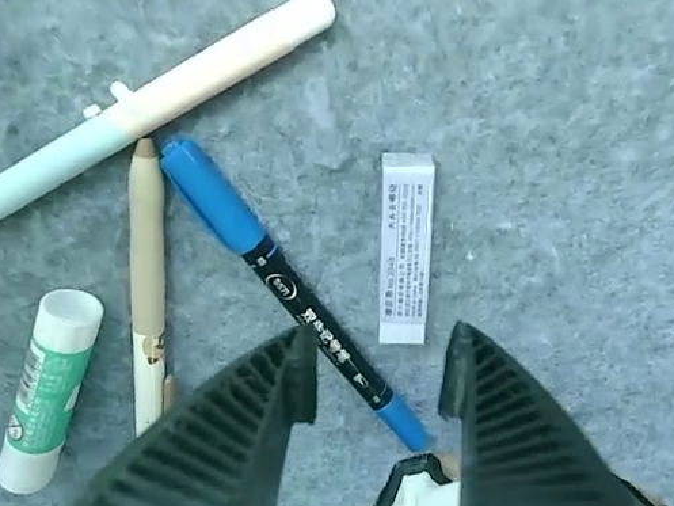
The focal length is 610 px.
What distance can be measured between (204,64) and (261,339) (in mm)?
98

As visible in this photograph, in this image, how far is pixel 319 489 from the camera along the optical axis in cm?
24.9

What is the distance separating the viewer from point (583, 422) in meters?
0.227

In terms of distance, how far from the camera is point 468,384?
107 mm

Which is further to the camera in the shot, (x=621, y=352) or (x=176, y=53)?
(x=621, y=352)

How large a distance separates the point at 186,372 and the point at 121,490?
147 mm

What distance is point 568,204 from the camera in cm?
19.3

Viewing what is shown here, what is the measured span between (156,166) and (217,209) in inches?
0.91

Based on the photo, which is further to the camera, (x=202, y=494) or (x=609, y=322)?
(x=609, y=322)

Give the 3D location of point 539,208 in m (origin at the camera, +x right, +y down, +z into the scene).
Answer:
(0.065, -0.014, 0.195)

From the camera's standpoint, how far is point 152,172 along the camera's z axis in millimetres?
192

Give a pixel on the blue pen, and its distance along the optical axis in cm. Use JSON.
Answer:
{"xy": [265, 261], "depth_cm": 19.9}

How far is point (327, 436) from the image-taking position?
0.780ft

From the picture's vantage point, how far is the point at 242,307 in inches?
8.55

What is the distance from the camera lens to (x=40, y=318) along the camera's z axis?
20.5 cm

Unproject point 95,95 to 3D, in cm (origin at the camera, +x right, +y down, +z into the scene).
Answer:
(-7.4, -4.9, 19.0)

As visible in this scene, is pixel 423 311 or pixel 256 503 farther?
pixel 423 311

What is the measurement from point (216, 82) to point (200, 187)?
0.033m
